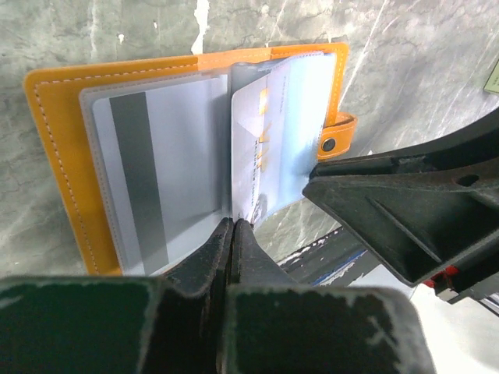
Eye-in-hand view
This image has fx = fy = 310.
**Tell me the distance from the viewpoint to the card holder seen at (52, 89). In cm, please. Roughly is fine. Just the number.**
9

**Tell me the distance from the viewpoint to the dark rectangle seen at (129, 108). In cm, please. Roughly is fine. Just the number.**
11

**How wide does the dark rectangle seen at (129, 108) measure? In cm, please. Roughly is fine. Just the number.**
1

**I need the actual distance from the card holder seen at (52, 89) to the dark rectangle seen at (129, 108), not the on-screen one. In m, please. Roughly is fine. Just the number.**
0.02

